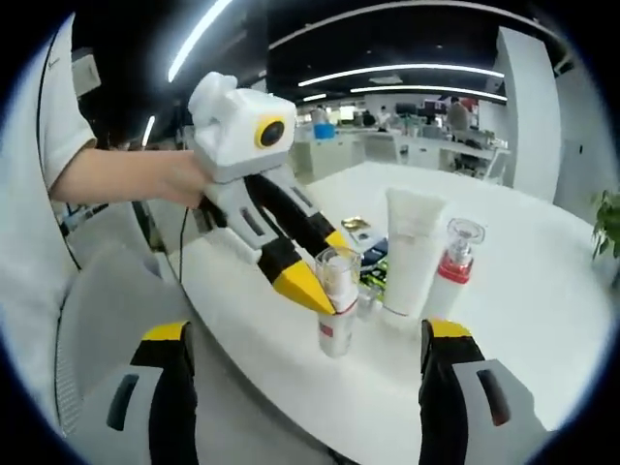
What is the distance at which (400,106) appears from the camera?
4.11 m

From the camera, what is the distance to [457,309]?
0.24m

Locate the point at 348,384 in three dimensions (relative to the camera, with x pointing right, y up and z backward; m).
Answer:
(0.049, -0.177, -0.192)

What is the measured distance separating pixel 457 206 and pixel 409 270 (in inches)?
20.42

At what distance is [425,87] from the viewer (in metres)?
3.48

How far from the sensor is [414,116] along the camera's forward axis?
3996 millimetres

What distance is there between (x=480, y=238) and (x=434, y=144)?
2.60 meters

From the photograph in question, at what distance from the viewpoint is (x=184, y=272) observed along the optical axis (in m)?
0.43

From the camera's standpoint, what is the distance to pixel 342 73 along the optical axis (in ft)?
12.68

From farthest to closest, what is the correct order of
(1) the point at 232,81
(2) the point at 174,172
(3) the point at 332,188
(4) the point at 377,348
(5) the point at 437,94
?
1. (5) the point at 437,94
2. (3) the point at 332,188
3. (4) the point at 377,348
4. (2) the point at 174,172
5. (1) the point at 232,81

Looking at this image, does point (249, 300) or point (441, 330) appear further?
point (249, 300)

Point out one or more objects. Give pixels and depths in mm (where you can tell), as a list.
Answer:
- white table [524,291]
- clear cap [455,256]
- white tube [411,254]: 191 mm

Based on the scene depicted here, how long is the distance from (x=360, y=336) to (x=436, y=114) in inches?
209.23

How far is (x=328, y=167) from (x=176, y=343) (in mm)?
2988

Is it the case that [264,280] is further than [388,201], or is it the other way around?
[264,280]

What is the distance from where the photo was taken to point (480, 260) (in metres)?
0.32

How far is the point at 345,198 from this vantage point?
0.69 meters

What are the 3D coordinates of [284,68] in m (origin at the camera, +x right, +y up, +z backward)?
(-0.513, 3.792, -3.557)
